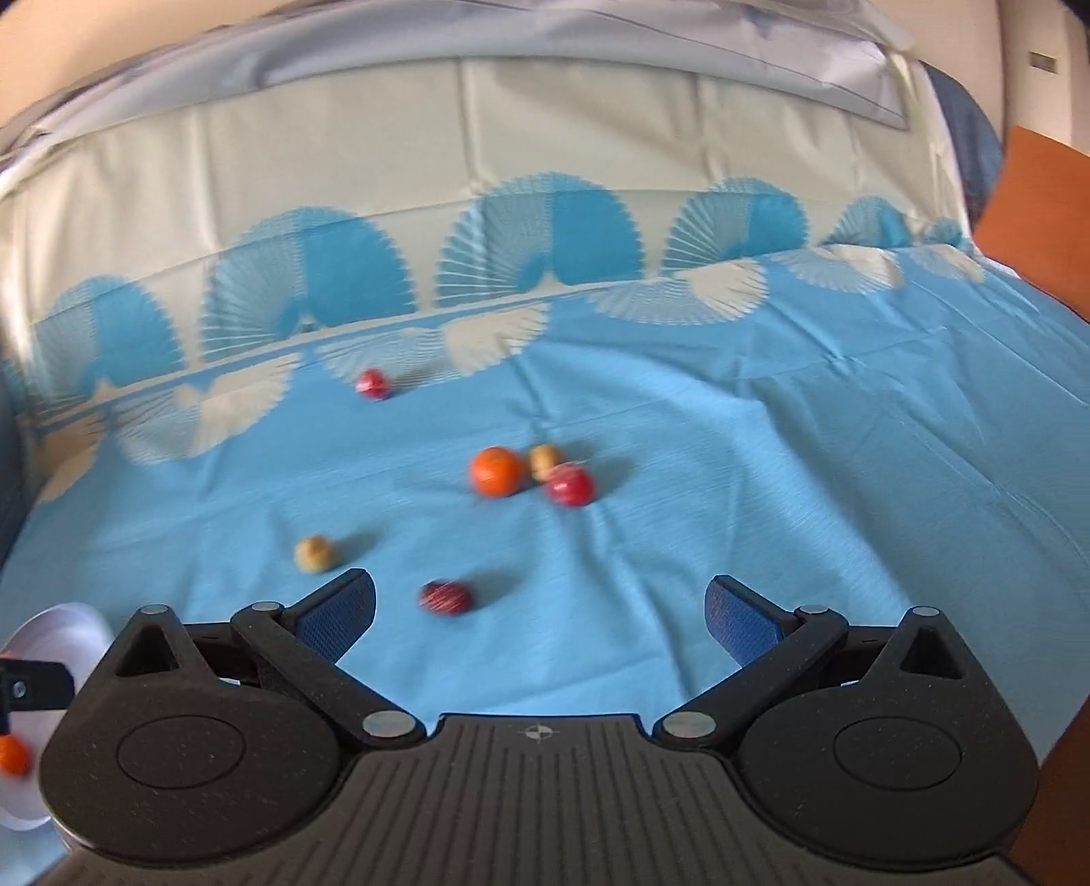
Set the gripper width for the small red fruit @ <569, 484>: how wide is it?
Roughly 3.4 cm.
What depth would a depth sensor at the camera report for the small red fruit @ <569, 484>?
Roughly 34.3 cm.
